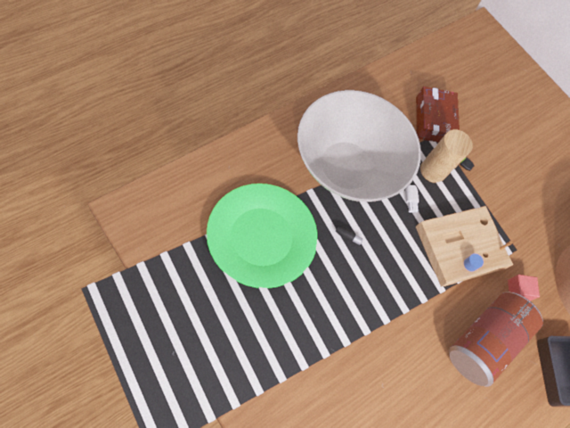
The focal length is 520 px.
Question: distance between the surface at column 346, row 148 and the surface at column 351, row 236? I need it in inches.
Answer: 5.8

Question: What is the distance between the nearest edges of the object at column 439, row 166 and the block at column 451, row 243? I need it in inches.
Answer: 2.4

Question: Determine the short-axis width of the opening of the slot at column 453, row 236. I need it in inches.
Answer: 0.6

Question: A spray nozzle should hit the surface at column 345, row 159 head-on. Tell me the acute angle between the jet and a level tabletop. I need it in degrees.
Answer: 90

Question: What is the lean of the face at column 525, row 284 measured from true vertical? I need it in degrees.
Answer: 90

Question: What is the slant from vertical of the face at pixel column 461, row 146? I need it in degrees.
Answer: 90

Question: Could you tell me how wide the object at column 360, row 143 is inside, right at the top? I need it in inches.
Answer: 6.9

